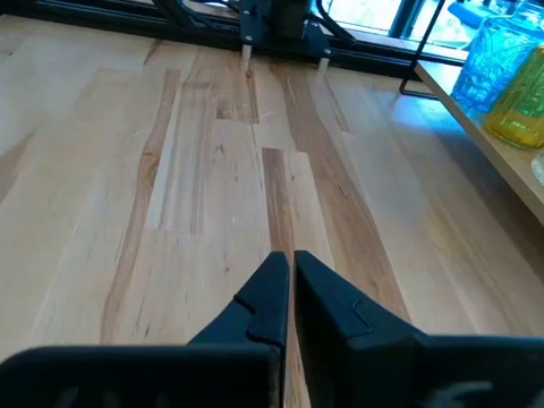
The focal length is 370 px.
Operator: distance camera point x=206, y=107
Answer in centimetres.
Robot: 37.7 cm
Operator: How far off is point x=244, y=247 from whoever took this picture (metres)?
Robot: 0.252 m
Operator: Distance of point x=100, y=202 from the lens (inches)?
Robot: 10.0 in
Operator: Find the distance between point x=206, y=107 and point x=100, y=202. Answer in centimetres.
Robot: 16.8 cm
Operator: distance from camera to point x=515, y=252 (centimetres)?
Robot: 31.0 cm
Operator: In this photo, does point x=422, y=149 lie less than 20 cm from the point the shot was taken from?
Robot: no
